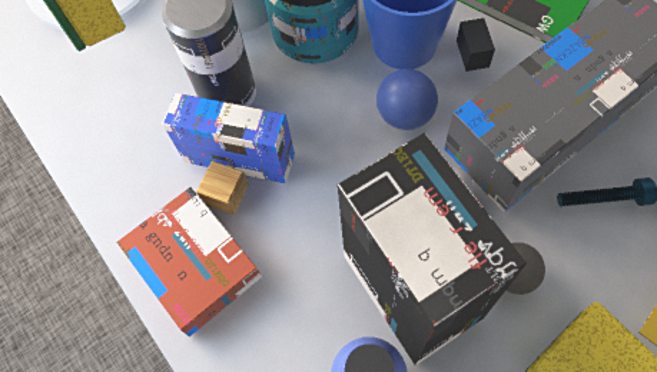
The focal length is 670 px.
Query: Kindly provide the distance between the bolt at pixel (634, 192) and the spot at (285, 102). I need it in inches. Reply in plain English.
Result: The distance separating the bolt at pixel (634, 192) and the spot at (285, 102) is roughly 12.2 inches.
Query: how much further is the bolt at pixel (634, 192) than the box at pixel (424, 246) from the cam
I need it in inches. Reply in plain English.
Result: Relative to the box at pixel (424, 246), the bolt at pixel (634, 192) is further back by 6.1 inches.
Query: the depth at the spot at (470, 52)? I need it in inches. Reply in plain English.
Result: The z-distance from the camera to the spot at (470, 52) is 23.1 inches.
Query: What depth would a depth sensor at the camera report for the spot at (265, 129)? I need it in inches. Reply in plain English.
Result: From the look of it, the spot at (265, 129) is 20.4 inches from the camera.
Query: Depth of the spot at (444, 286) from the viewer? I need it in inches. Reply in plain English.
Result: The distance from the camera to the spot at (444, 286) is 15.0 inches.
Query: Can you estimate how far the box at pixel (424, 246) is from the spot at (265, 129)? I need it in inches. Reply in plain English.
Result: Straight-line distance, the spot at (265, 129) to the box at pixel (424, 246): 7.2 inches.
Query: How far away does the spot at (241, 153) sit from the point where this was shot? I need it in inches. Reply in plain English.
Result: Measured from the camera, the spot at (241, 153) is 21.3 inches away.
